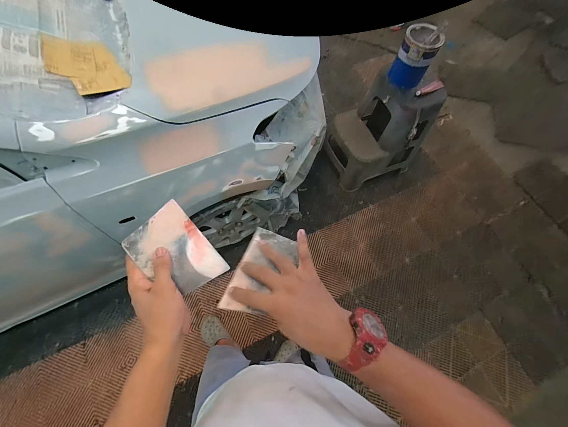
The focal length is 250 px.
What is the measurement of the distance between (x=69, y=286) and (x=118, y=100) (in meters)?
0.802

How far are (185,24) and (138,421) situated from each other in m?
1.094

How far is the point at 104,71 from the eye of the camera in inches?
29.13

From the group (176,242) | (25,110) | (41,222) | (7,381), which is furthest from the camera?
(7,381)

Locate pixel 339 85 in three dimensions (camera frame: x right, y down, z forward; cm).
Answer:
(45.5, -104.6, 205.7)

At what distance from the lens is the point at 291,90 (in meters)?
0.944

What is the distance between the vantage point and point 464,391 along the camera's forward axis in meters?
0.303

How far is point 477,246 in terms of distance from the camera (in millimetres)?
1447

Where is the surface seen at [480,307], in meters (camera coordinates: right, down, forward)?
(1.081, 0.514, 1.379)

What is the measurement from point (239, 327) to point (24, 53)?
1.347 meters

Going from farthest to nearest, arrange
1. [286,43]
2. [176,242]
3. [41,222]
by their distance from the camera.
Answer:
[286,43]
[41,222]
[176,242]

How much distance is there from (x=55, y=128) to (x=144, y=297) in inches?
22.39

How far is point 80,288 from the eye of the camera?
1.068m

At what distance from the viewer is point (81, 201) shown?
71.8cm

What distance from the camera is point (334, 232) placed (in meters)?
1.595

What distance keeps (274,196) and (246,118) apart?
1.408ft

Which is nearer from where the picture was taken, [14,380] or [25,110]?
[25,110]

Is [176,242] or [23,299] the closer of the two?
[176,242]

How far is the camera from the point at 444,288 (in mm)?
1448

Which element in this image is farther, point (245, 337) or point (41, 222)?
point (245, 337)

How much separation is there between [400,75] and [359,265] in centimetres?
104.1

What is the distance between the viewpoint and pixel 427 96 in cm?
121.8

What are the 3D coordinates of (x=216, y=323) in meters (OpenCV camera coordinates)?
(-0.358, 0.583, 1.329)
